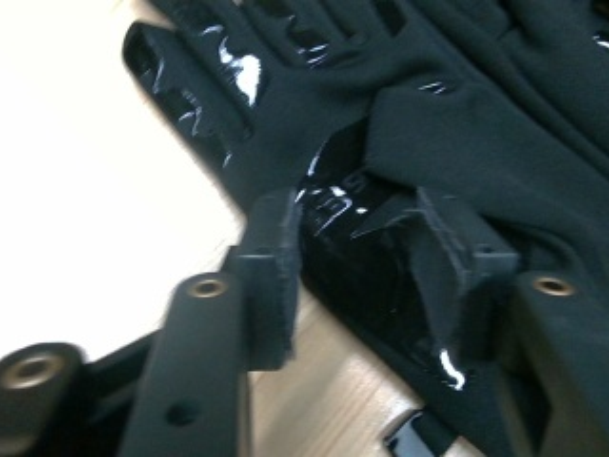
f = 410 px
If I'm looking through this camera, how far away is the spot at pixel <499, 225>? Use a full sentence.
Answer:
Along the camera's viewing axis, the spot at pixel <499, 225> is 12.5cm out.
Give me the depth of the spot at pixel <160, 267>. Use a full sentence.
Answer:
The spot at pixel <160, 267> appears at a camera distance of 12.1cm.
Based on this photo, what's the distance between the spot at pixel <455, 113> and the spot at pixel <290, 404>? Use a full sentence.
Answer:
A string stretched from the spot at pixel <455, 113> to the spot at pixel <290, 404> would measure 10.7cm.
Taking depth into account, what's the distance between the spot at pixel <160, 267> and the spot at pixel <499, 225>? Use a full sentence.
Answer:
From the spot at pixel <160, 267> to the spot at pixel <499, 225> it is 10.3cm.
